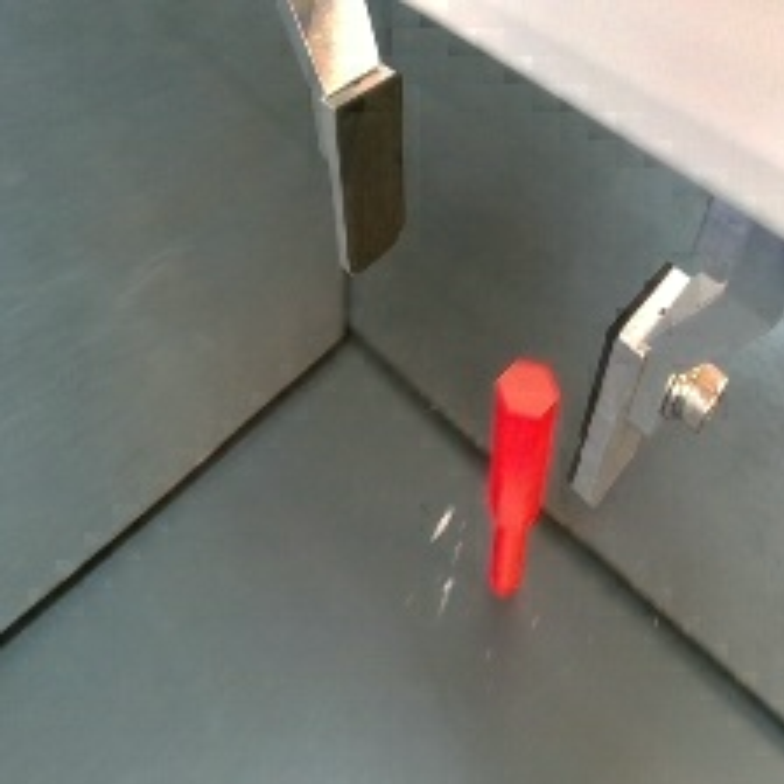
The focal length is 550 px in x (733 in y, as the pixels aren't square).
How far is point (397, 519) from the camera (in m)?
0.293
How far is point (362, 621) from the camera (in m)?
0.264
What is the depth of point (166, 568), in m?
0.279
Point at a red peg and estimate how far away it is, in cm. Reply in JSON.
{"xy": [526, 397], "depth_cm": 19.6}
